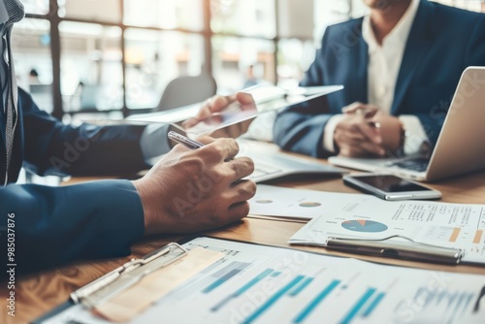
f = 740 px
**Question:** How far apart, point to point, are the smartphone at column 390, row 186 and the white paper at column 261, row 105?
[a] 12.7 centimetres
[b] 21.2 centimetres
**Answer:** [b]

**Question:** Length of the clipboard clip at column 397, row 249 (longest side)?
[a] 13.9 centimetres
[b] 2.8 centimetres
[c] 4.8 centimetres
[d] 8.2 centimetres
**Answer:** [a]

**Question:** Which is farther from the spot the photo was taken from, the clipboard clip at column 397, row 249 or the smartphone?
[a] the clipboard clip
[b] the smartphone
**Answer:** [b]

